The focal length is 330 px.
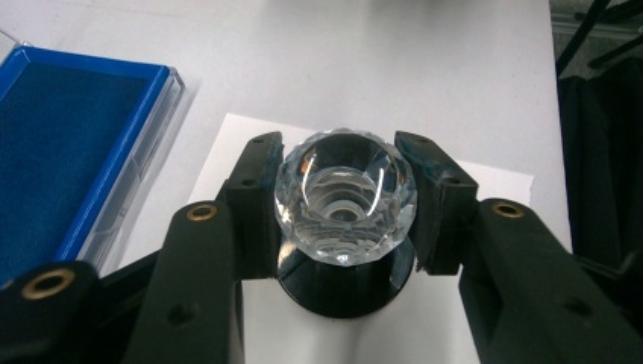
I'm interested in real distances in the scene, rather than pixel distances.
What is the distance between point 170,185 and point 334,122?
0.271ft

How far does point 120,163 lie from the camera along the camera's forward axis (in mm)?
141

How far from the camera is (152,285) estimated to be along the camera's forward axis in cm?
5.6

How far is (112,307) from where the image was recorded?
0.066 meters

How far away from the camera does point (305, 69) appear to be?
0.176 meters

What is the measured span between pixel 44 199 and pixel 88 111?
4.4 centimetres

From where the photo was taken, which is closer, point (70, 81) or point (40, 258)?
point (40, 258)

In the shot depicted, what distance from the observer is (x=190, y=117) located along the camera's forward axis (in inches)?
6.54

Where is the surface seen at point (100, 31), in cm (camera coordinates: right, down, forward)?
(-13.2, -9.0, 19.5)

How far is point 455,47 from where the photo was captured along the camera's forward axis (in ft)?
0.583

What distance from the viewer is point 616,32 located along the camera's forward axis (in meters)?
1.013

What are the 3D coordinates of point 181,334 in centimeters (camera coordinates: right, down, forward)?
(-2.1, 2.2, 4.8)

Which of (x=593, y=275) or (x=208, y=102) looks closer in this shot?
(x=593, y=275)

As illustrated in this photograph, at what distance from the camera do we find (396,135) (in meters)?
0.114

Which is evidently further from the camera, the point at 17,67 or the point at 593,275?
the point at 17,67

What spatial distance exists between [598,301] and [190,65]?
19.2 centimetres

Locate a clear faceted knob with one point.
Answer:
(345, 205)

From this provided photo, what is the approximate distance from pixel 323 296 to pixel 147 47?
172 millimetres

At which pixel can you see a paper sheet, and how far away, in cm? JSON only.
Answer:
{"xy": [487, 182], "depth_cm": 14.5}
